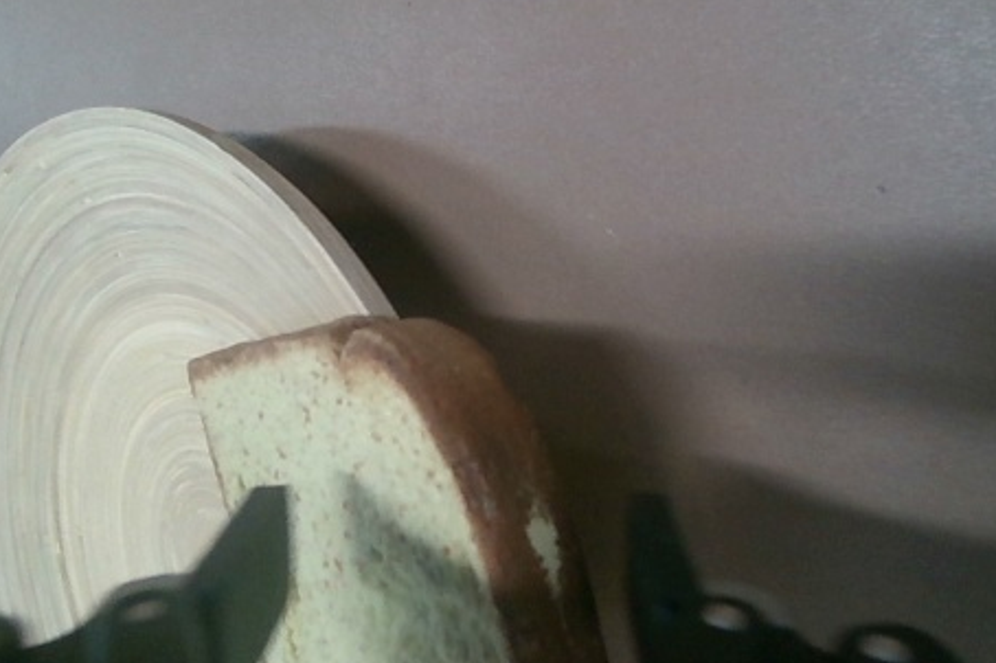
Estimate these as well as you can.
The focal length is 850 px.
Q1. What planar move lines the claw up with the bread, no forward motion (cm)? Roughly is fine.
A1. The offset is 0 centimeters to the left and 1 centimeter down.

